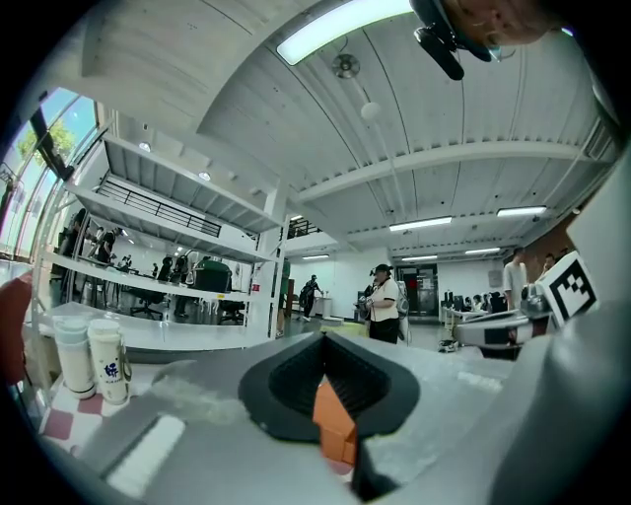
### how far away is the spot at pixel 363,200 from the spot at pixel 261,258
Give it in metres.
Around 2.12 m

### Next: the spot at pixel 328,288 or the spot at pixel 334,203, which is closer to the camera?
The spot at pixel 334,203

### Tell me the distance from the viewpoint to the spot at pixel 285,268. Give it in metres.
Around 2.55 m

